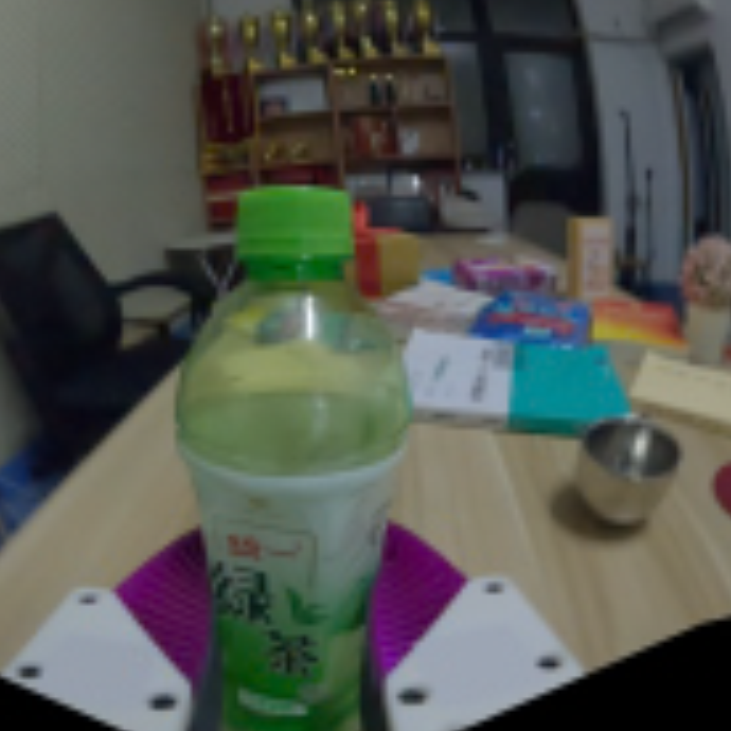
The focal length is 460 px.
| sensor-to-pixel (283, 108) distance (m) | 2.82 |
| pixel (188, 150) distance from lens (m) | 2.65 |
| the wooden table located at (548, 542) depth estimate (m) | 0.28 |
